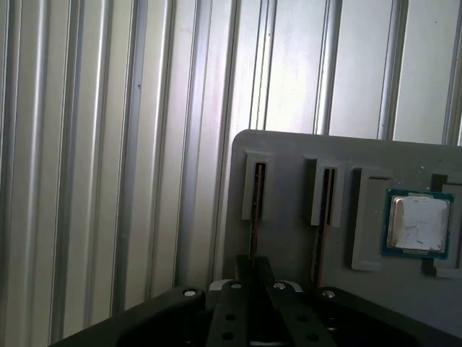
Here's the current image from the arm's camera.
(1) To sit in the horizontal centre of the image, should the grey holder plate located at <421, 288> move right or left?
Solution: left
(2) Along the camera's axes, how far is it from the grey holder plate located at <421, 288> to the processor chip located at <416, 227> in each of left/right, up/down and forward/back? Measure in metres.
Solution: 0.011 m to the left, 0.039 m up and 0.012 m back
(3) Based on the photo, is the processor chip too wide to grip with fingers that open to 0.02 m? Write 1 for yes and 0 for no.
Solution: 1
